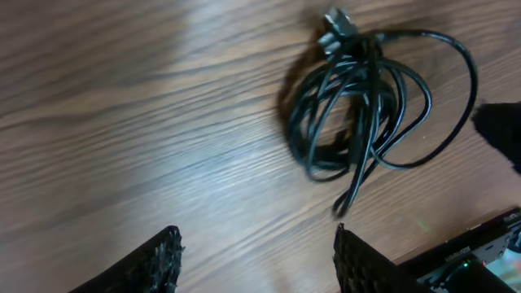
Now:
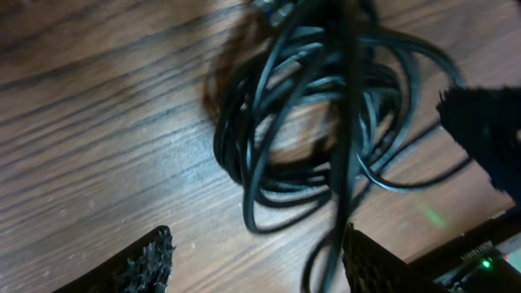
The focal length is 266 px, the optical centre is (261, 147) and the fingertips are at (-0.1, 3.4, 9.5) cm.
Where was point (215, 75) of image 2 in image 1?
[287, 79]
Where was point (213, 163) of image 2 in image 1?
[273, 139]
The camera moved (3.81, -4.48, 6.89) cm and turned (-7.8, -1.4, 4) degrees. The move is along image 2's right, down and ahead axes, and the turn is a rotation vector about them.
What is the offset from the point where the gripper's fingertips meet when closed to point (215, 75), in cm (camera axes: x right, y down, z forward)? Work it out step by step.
Same point in image 1: (287, 79)
Lens distortion: small
With the camera's turn undone = (287, 79) rotated by (7.8, 1.4, -4) degrees = (289, 37)
Disparity in x = 289 − 215 = 74 px
Pixels from centre = 289 − 261 = 28 px
Depth = (focal length × move right − pixels from centre × move ahead) / disparity = (266 × 3.81 − 28 × 6.89) / 74 = (1013.46 − 192.92) / 74 = 820.54 / 74 = 11.1 cm
Right of the camera = (x − centre x) × depth / focal length = (215 − 261) × 11.1 / 266 = -1.9 cm
Down from the camera = (y − centre y) × depth / focal length = (75 − 147) × 11.1 / 266 = -3.0 cm
From the fingertips = (right, down, depth) − fingertips = (-1.9, -3.0, 11.1) − (-0.1, 3.4, 9.5) = (-1.8, -6.4, 1.6) cm
Between the fingers? no
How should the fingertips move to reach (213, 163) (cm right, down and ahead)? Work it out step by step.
Same point in image 1: (273, 139)
Lens distortion: small
With the camera's turn undone = (273, 139) rotated by (7.8, 1.4, -4) degrees = (278, 101)
Disparity in x = 278 − 213 = 65 px
Pixels from centre = 278 − 261 = 17 px
Depth = (focal length × move right − pixels from centre × move ahead) / disparity = (266 × 3.81 − 17 × 6.89) / 65 = (1013.46 − 117.13) / 65 = 896.33 / 65 = 13.8 cm
Right of the camera = (x − centre x) × depth / focal length = (213 − 261) × 13.8 / 266 = -2.5 cm
Down from the camera = (y − centre y) × depth / focal length = (163 − 147) × 13.8 / 266 = 0.8 cm
From the fingertips = (right, down, depth) − fingertips = (-2.5, 0.8, 13.8) − (-0.1, 3.4, 9.5) = (-2.4, -2.6, 4.3) cm
Between the fingers? no
